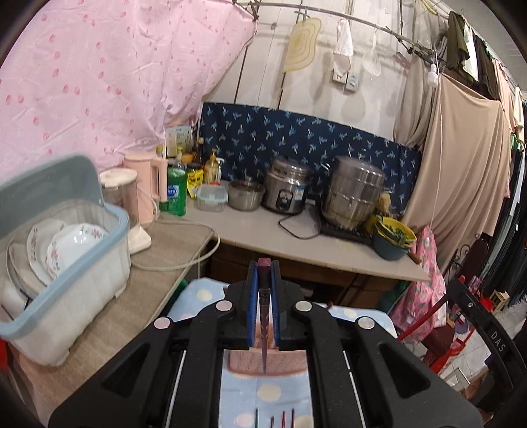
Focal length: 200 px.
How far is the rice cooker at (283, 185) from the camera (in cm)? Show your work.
Physical span ≈ 22.1 cm
Opposite edges: (265, 181), (308, 191)
Span in the image = √((308 − 265)² + (191 − 181)²) = 44 px
Depth = focal length × physical span / span in the image = 200 × 22.1 / 44 = 100.5 cm
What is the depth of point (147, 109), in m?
0.644
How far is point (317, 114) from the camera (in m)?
1.143
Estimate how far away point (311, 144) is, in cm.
111.9
